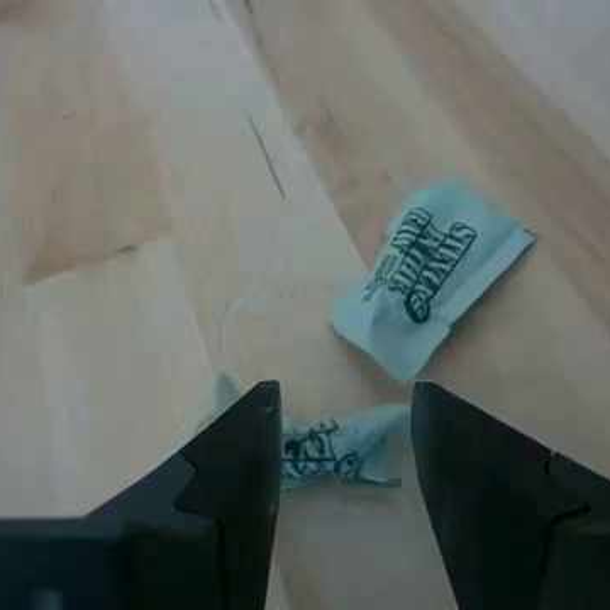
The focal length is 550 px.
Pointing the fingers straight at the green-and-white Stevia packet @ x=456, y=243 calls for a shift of 0.029 meters to the right and 0.024 meters up.
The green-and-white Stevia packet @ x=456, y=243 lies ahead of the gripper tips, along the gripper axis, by 0.038 meters.
